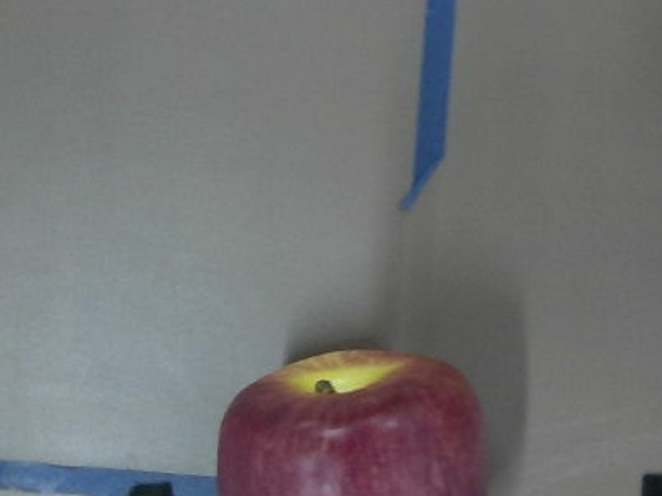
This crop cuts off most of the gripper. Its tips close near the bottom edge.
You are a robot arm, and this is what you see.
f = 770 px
Projected onto the approach axis, the distance from the fingertips to the apple comes to 3.4cm.
The horizontal offset in the image from the tool tip to the apple is 1.0cm left.
